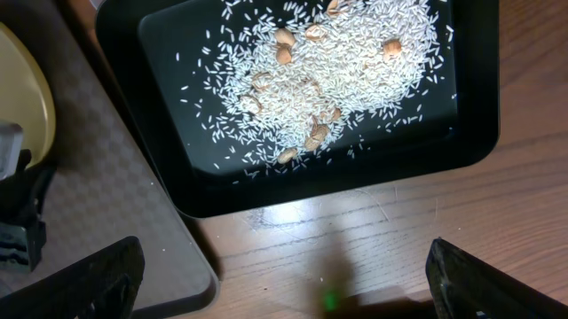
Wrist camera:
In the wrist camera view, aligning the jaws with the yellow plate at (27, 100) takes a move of 0.24 meters to the left and 0.01 meters up.
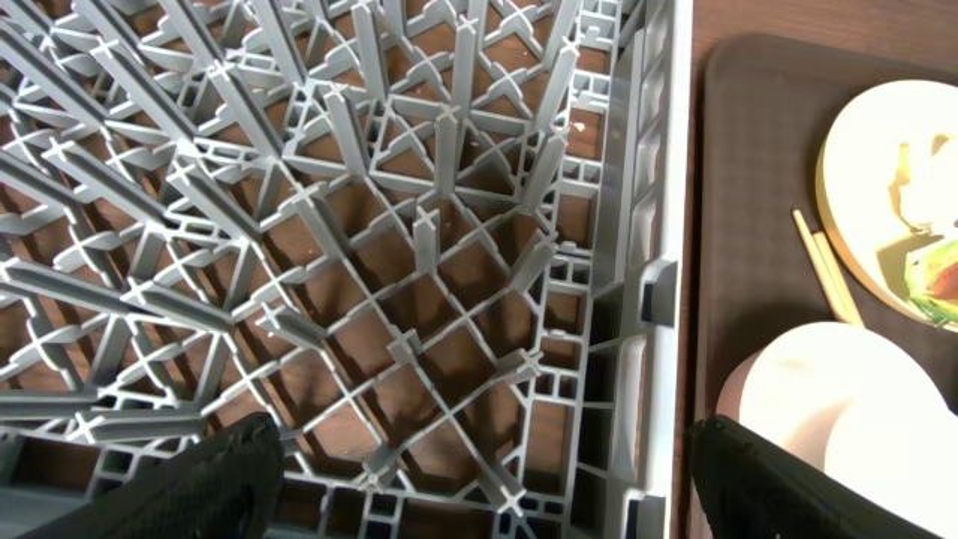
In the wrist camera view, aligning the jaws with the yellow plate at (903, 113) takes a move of 0.30 meters to the right and 0.02 meters up.
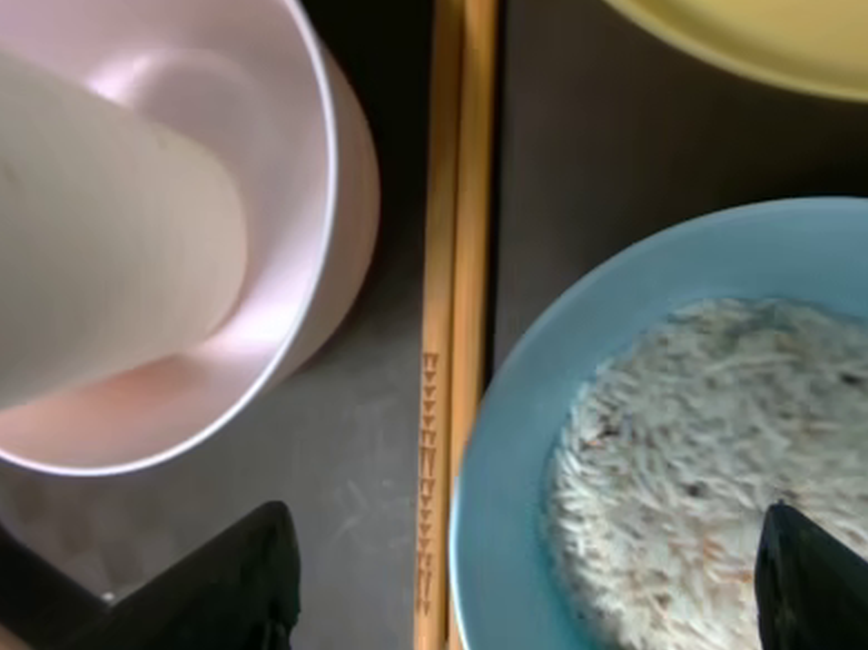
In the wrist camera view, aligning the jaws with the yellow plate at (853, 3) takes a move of 0.07 meters to the right and 0.07 meters up.
